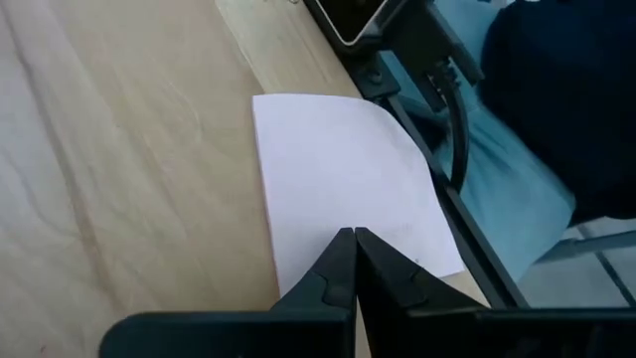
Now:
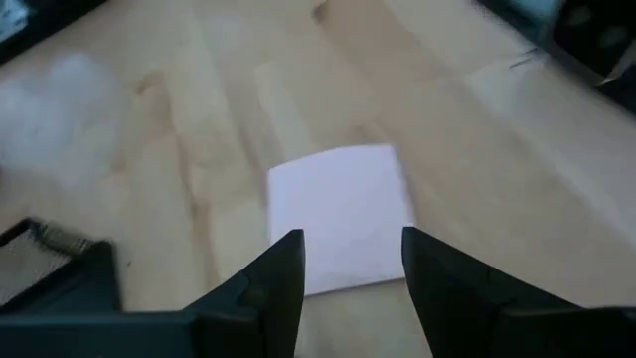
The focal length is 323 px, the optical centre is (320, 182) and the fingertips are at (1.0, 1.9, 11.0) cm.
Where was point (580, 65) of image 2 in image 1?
[329, 23]
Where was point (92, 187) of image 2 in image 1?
out of view
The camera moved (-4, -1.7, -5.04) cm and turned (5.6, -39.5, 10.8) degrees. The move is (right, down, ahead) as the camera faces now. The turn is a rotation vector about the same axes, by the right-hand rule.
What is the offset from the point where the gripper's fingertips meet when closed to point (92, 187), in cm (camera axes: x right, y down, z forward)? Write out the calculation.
Same point in image 1: out of view, so can't triangulate
Depth by eye ≈ 25.5 cm
Right of the camera ≈ -18.2 cm
Down from the camera ≈ 0.4 cm
From the fingertips = (right, down, depth) − fingertips = (-18.2, 0.4, 25.5) − (1.0, 1.9, 11.0) = (-19.2, -1.5, 14.5) cm
Between the fingers? no
